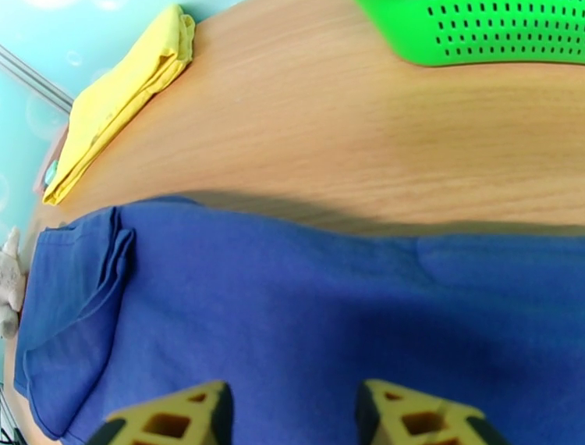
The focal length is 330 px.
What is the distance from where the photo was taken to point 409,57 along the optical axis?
0.586 ft

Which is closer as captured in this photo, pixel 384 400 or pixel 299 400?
pixel 384 400

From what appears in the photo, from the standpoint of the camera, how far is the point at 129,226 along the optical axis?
0.690 feet

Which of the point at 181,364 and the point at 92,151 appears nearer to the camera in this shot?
the point at 181,364

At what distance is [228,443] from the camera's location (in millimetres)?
79

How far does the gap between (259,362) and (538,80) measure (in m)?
0.224

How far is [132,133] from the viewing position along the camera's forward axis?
0.357 meters

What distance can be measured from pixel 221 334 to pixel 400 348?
0.085 m

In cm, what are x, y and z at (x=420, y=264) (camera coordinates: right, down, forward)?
(5.4, 1.7, 13.0)

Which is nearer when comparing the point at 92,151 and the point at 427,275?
the point at 427,275

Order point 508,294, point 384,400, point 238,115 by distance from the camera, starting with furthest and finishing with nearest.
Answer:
1. point 238,115
2. point 508,294
3. point 384,400

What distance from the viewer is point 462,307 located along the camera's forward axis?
112 millimetres

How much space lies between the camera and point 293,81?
23.9 cm

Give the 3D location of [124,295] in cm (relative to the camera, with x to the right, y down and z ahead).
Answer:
(-11.6, 4.9, 20.0)

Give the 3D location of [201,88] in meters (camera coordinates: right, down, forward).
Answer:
(-0.093, -0.138, 0.308)

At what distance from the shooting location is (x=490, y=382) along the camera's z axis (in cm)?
9.5

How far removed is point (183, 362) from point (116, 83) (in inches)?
16.89

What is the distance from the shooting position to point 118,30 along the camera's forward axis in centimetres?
47.1

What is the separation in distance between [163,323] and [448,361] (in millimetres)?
150

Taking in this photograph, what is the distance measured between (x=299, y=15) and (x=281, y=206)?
0.726 feet

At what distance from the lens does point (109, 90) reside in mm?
416

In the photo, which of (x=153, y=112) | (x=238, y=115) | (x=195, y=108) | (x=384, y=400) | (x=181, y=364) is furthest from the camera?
(x=153, y=112)

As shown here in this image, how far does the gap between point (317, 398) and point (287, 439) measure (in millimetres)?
24
